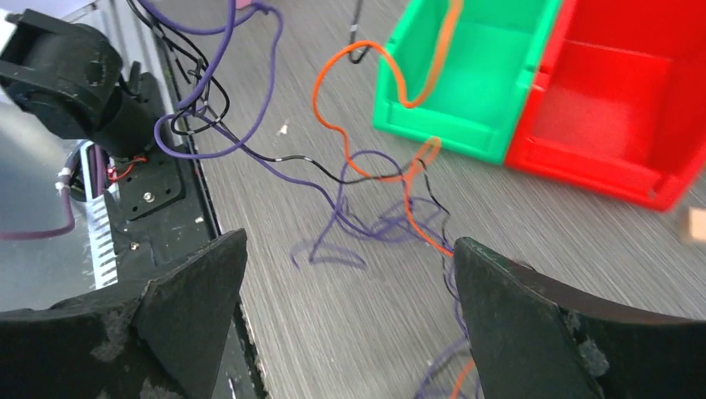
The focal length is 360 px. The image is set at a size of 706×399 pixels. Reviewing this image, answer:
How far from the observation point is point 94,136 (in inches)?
13.89

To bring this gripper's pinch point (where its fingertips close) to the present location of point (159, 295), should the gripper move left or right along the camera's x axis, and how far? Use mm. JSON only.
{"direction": "left", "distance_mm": 43}

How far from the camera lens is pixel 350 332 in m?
0.299

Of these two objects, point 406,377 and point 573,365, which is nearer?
point 573,365

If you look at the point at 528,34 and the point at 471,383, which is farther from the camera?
the point at 528,34

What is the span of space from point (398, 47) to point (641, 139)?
0.742ft

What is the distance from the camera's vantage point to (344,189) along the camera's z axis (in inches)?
13.79

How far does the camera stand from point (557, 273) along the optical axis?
285mm

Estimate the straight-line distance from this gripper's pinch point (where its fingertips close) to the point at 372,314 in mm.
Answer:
172

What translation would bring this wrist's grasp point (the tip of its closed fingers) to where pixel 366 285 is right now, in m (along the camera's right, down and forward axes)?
(0.013, 0.056, 0.162)

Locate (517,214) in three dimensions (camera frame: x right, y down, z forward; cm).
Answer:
(14.0, 1.2, 30.9)

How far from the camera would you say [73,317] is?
0.060 m

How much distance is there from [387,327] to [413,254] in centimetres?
6.4

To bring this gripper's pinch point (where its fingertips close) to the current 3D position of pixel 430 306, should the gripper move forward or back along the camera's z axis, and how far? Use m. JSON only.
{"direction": "forward", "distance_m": 0.145}

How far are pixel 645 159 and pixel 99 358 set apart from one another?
38.3 cm

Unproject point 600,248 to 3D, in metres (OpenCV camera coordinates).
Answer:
(0.197, 0.038, 0.286)

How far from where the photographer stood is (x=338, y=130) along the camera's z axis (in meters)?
0.378

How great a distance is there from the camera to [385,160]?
354mm

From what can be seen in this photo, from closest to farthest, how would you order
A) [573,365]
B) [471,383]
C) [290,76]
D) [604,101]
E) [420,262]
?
[573,365] < [471,383] < [420,262] < [604,101] < [290,76]

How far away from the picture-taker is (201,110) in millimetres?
421

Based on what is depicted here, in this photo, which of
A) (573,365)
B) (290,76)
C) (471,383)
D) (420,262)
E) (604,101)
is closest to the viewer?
(573,365)

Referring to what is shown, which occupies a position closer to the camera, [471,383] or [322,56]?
[471,383]

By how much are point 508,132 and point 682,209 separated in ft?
0.499

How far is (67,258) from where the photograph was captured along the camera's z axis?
1.256ft

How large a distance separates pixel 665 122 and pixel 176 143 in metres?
0.479

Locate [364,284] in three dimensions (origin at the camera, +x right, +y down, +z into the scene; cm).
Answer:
(0.8, 7.3, 31.2)

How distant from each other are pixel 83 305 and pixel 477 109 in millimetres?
348
